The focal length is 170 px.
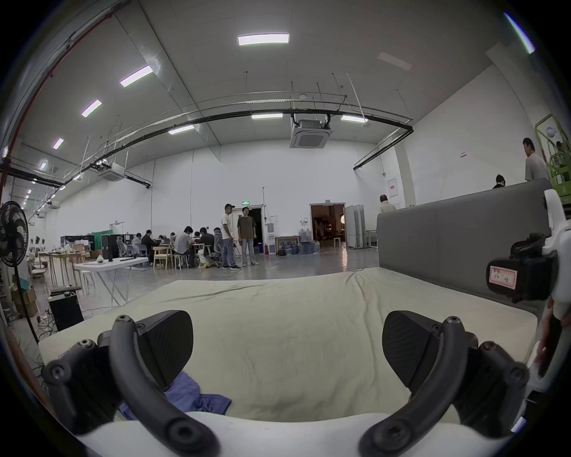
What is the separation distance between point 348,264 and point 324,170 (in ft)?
16.235

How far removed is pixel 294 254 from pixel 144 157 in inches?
361.43

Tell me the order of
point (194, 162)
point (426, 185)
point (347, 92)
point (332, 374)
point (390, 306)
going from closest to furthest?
point (332, 374) < point (390, 306) < point (347, 92) < point (426, 185) < point (194, 162)

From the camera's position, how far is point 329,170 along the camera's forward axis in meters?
7.463

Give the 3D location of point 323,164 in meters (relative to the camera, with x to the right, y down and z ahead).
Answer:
(1.762, -3.006, 7.458)

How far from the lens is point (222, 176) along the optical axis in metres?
7.174

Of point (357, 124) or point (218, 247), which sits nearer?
point (218, 247)

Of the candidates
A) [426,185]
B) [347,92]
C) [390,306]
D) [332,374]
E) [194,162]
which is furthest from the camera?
[194,162]

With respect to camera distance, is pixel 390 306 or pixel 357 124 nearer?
pixel 390 306

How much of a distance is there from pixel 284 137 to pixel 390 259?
7548 millimetres

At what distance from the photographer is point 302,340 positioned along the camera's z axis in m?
0.520

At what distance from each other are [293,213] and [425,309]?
6.848m

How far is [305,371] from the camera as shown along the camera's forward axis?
362mm

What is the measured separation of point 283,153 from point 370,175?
441.2cm

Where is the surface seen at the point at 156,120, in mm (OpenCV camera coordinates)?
(-4653, -3886, 4064)

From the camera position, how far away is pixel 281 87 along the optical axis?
3914 mm

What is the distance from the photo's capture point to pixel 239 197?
718.9 centimetres

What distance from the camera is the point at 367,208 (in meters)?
7.436

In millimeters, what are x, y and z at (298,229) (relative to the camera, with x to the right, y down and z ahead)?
(530, 8, 7264)

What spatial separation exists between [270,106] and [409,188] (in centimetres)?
686.2

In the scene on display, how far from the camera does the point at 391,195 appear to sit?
7.161 m

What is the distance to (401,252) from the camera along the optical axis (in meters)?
1.086

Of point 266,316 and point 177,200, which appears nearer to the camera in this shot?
point 266,316
